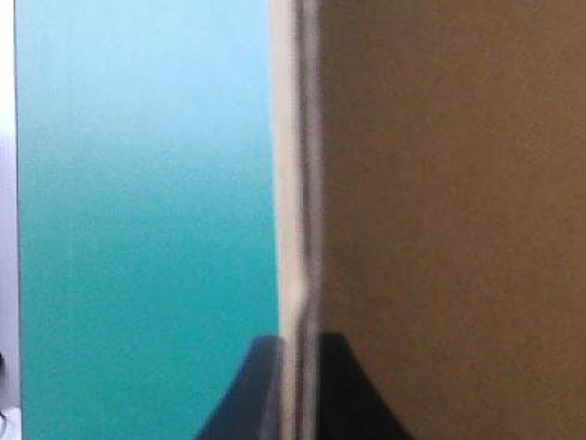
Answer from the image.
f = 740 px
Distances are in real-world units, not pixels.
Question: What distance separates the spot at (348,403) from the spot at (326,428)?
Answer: 0.006 m.

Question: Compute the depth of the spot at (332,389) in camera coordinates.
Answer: 0.097 m.

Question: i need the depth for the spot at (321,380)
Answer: 0.100 m.

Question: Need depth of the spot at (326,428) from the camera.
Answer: 0.090 m.

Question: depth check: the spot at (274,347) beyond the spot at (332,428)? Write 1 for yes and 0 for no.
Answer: 1

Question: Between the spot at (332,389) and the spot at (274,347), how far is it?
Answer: 0.016 m.

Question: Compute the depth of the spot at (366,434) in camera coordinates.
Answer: 0.086 m.

